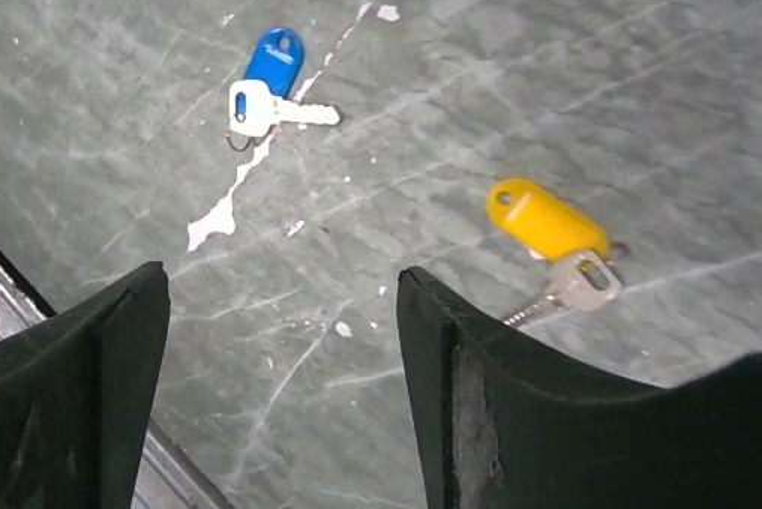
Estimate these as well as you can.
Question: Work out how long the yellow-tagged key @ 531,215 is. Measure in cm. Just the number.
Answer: 4.0

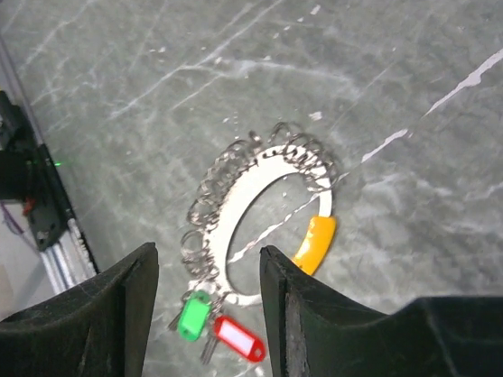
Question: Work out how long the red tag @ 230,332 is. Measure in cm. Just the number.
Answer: 4.8

